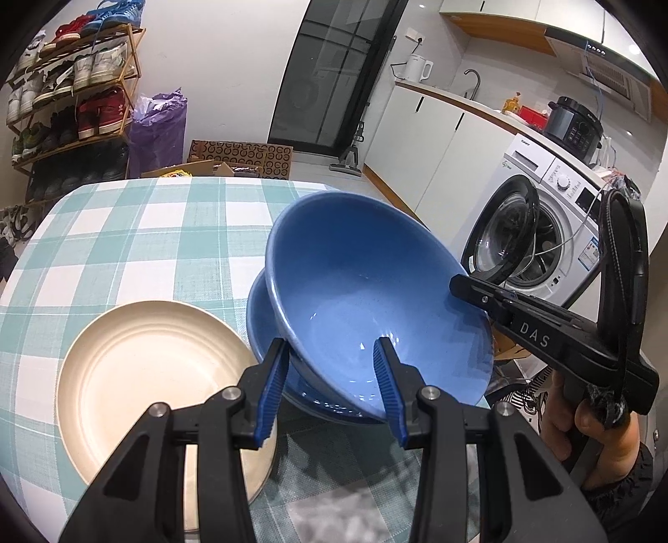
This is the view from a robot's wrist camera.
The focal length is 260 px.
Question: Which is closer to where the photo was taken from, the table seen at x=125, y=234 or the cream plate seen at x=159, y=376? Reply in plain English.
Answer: Checking the table seen at x=125, y=234 against the cream plate seen at x=159, y=376, the one with less depth is the cream plate.

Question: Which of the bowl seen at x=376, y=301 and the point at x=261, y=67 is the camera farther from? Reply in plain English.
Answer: Out of the bowl seen at x=376, y=301 and the point at x=261, y=67, the one further from the camera is the point at x=261, y=67.

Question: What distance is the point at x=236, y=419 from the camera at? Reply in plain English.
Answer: The estimated depth of the point at x=236, y=419 from the camera is 67 mm.

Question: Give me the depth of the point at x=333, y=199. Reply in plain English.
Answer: The point at x=333, y=199 appears at a camera distance of 192 mm.

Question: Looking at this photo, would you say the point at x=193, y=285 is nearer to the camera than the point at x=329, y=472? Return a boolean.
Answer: false

